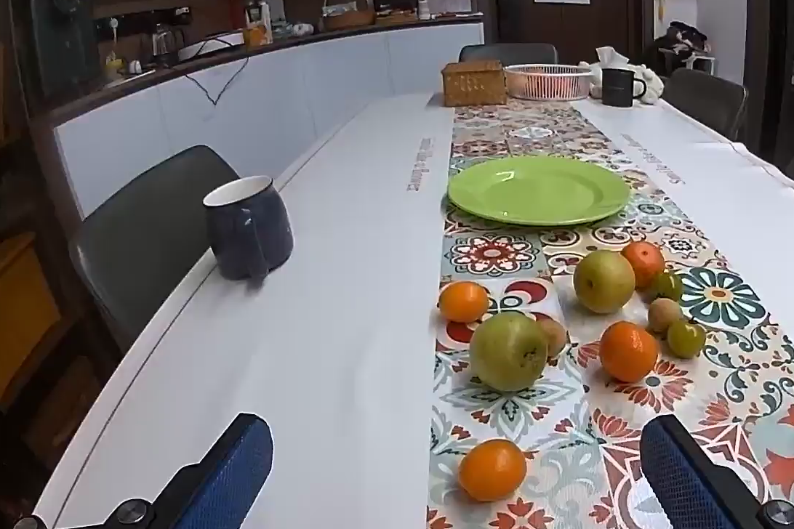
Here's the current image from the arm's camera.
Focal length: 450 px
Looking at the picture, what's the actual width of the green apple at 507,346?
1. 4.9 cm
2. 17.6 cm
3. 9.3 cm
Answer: 1
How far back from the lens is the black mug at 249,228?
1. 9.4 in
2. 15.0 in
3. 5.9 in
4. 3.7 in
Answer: 2
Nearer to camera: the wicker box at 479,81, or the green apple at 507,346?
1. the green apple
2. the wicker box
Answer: 1
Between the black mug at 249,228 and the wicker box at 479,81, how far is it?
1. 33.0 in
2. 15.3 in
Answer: 1
